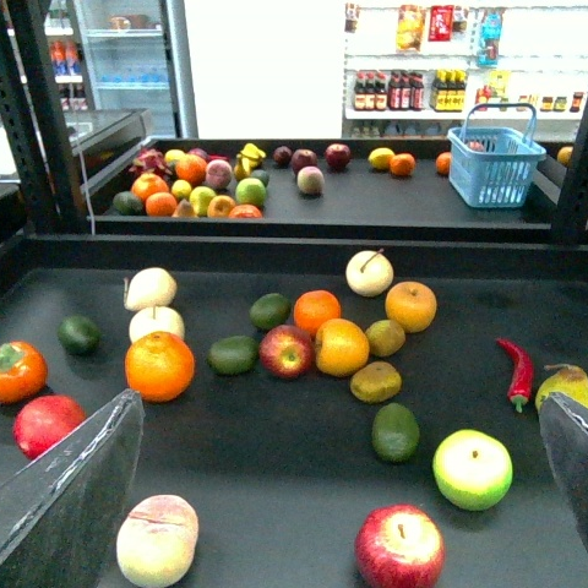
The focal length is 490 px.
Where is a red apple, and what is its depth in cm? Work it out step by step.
Pixel: (399, 545)
Edges: (355, 545), (444, 545)
Size in pixels = 444 - 355 = 89 px
Real size ≈ 8.0 cm
Depth = focal length × real size / size in pixels = 490 × 8.0 / 89 = 44.0 cm
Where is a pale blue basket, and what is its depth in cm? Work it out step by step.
Pixel: (491, 178)
Edges: (453, 157), (546, 154)
Size in pixels = √((546 - 453)² + (157 - 154)²) = 93 px
Real size ≈ 26.1 cm
Depth = focal length × real size / size in pixels = 490 × 26.1 / 93 = 137.5 cm
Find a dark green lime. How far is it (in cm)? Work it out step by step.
Pixel: (393, 429)
Edges: (395, 403), (395, 462)
Size in pixels = 462 - 403 = 59 px
Real size ≈ 7.4 cm
Depth = focal length × real size / size in pixels = 490 × 7.4 / 59 = 61.5 cm
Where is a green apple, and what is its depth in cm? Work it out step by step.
Pixel: (473, 466)
Edges: (455, 504), (489, 436)
Size in pixels = √((489 - 455)² + (504 - 436)²) = 76 px
Real size ≈ 8.4 cm
Depth = focal length × real size / size in pixels = 490 × 8.4 / 76 = 54.2 cm
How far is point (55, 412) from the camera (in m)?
0.580
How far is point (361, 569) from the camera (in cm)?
44.5
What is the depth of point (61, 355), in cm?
77.9
